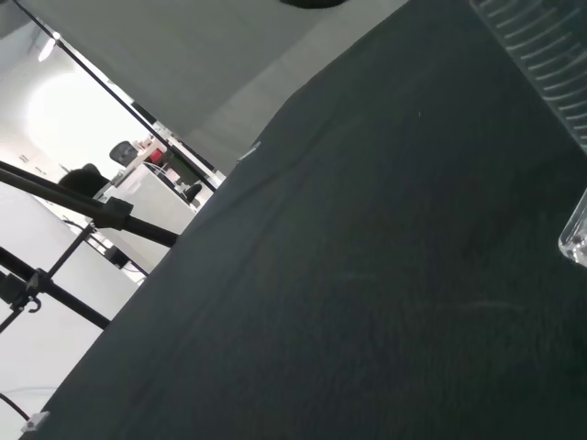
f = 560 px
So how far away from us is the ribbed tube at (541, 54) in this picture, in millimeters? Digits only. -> 125
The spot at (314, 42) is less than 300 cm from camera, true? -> yes
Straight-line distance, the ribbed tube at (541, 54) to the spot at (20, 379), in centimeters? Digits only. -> 218.8
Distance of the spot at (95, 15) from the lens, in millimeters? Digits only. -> 2046
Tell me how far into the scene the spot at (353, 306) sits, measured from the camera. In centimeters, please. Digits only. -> 23.8
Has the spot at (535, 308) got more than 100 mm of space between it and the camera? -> yes
